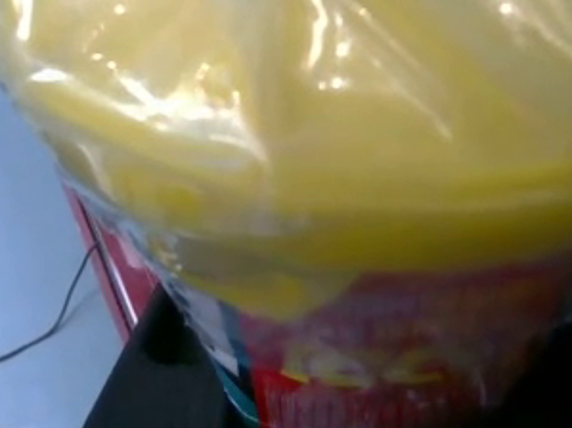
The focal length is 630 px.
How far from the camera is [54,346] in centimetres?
117.1

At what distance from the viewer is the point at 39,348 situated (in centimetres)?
117.1

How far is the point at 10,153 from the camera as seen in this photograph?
4.703 feet

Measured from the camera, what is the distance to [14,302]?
1.226 meters
